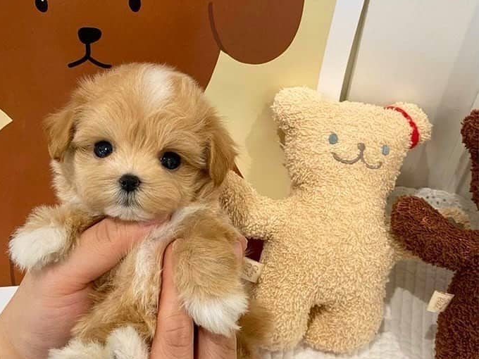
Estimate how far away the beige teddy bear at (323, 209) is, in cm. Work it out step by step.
Opposite edges: (323, 95), (325, 352)
True size ≈ 15.9 cm
Apparent size = √((325 - 323)² + (352 - 95)²) = 257 px
Focal length ≈ 530 px
Depth = focal length × true size / apparent size = 530 × 15.9 / 257 = 32.8 cm
